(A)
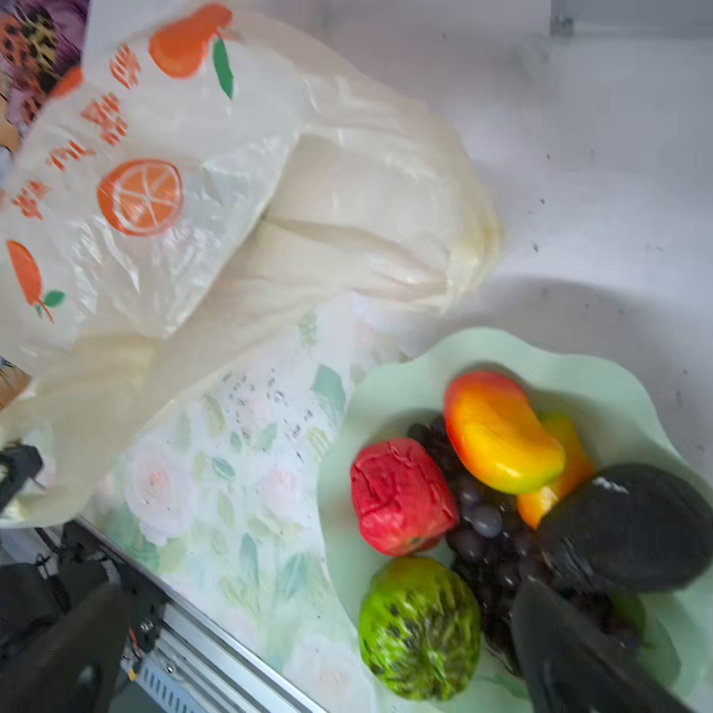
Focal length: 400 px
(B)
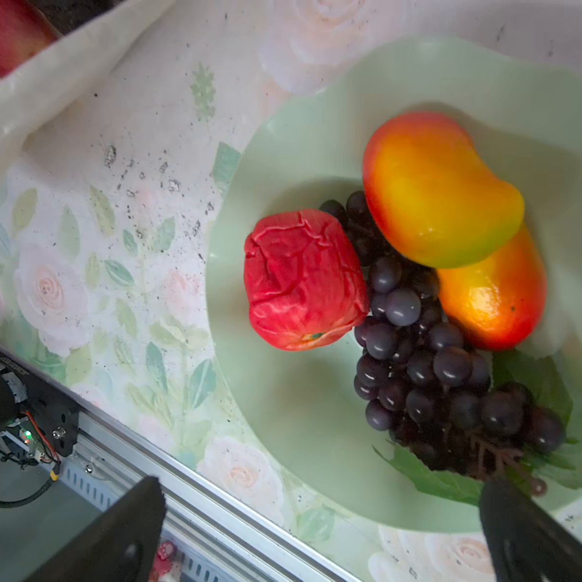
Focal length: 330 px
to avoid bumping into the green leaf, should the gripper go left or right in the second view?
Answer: left
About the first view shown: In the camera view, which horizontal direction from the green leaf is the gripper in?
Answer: right
